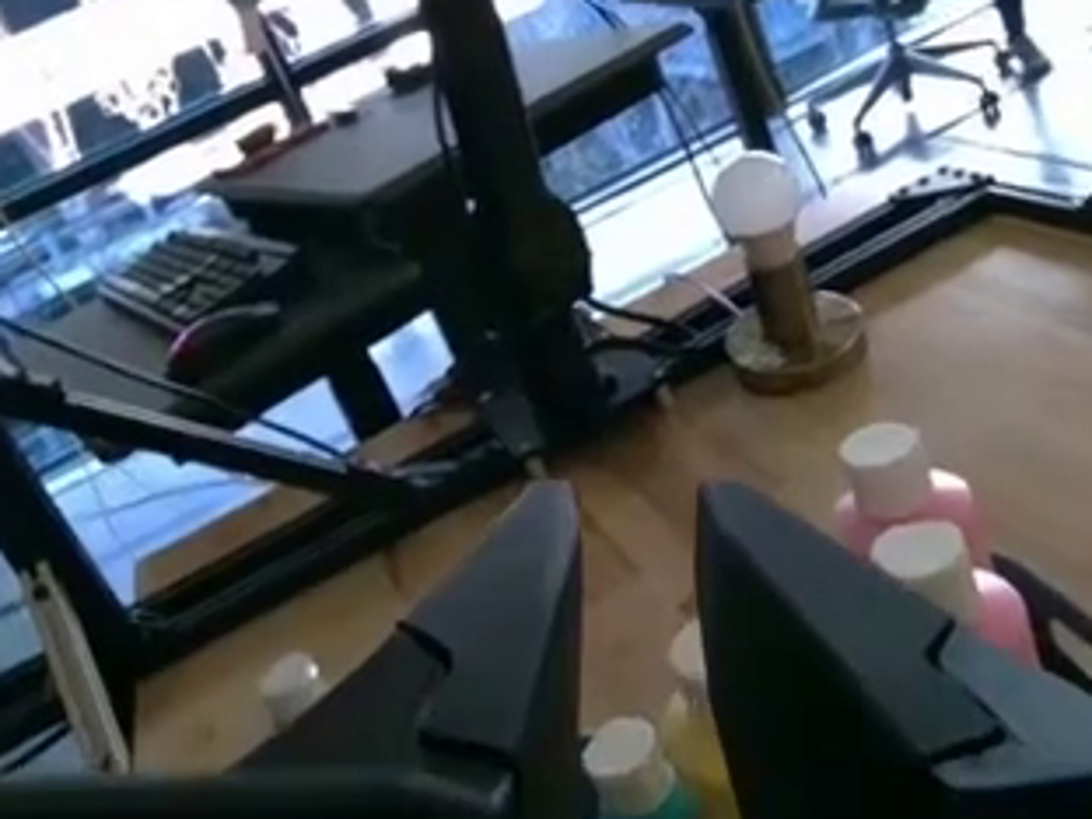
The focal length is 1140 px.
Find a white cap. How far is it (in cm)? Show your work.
Location: (911, 547)
Endpoints: (890, 529), (976, 585)
Apparent size = √((976 - 890)² + (585 - 529)²) = 103 px
Physical size ≈ 2.8 cm
Distance = focal length · physical size / apparent size = 1140 · 2.8 / 103 = 31.0 cm
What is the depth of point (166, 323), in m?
1.21
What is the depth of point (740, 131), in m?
2.88
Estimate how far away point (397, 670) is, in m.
0.07
